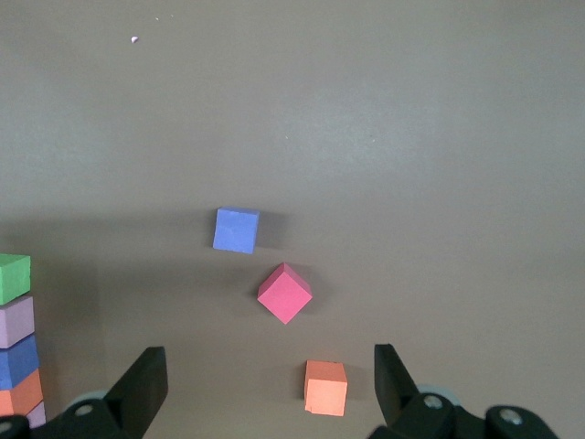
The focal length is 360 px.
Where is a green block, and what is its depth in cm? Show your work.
Location: (15, 265)
Edge pixels: (15, 255), (15, 297)
Span in pixels = 297 - 255 = 42 px
Actual span ≈ 6.6 cm
Distance from the camera = focal length * actual span / span in pixels = 360 * 6.6 / 42 = 56.6 cm
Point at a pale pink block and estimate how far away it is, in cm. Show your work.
Location: (16, 315)
Edge pixels: (17, 298), (17, 341)
Span in pixels = 341 - 298 = 43 px
Actual span ≈ 6.8 cm
Distance from the camera = focal length * actual span / span in pixels = 360 * 6.8 / 43 = 56.9 cm
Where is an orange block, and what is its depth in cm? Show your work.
Location: (325, 380)
Edge pixels: (304, 386), (346, 390)
Span in pixels = sqrt((346 - 304)^2 + (390 - 386)^2) = 42 px
Actual span ≈ 6.6 cm
Distance from the camera = focal length * actual span / span in pixels = 360 * 6.6 / 42 = 56.6 cm
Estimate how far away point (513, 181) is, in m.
0.568
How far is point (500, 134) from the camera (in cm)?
55.7
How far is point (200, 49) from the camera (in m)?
0.531
